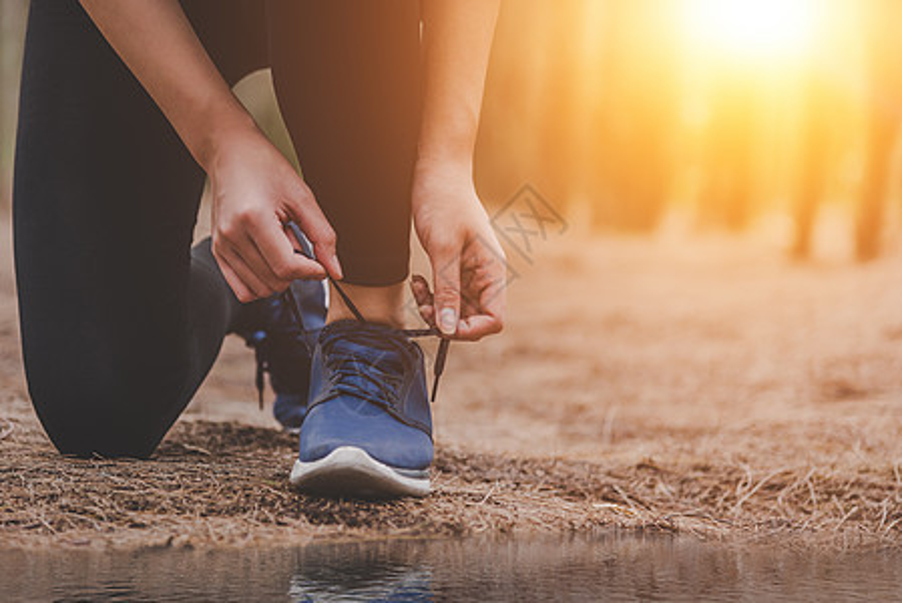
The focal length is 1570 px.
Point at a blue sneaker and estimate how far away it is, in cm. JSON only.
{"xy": [366, 415], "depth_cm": 114.9}
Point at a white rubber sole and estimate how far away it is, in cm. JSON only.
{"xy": [356, 477], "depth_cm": 108.8}
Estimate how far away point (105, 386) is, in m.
1.292
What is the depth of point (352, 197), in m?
1.193
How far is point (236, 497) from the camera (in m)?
1.090
